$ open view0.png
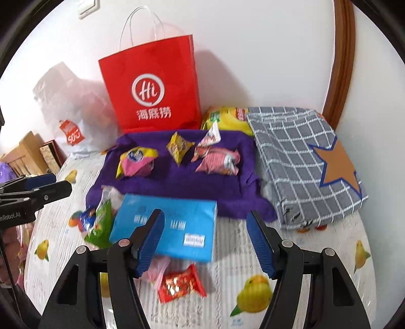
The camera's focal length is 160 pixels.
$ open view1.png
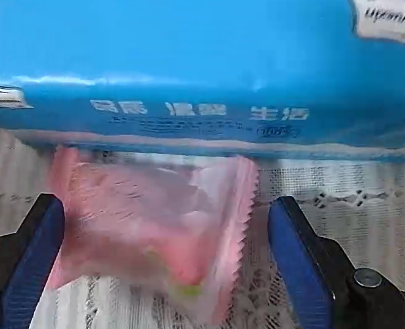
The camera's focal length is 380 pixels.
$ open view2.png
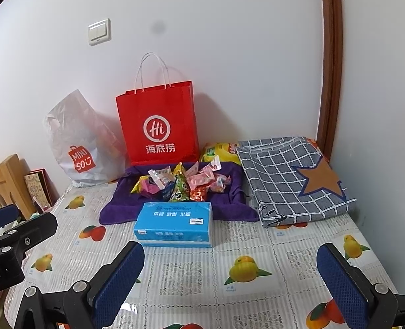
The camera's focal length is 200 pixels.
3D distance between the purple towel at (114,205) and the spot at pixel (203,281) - 298 mm.
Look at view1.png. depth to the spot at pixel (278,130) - 100 mm.
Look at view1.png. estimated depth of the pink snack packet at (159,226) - 105 mm.
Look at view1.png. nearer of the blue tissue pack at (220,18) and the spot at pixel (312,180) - The blue tissue pack at (220,18).
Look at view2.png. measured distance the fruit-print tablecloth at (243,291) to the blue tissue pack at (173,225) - 178 mm.
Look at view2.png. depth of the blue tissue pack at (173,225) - 378 mm.
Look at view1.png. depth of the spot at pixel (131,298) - 125 mm.
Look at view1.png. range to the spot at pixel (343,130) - 96 mm.
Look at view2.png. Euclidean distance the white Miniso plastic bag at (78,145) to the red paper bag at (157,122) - 269 mm.
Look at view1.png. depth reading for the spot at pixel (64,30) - 93 mm.
